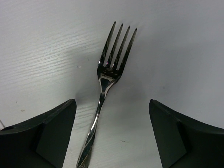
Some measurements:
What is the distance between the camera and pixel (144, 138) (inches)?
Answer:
Approximately 7.0 in.
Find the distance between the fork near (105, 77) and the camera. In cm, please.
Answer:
Around 14.9 cm.
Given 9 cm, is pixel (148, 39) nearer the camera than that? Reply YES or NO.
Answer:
NO
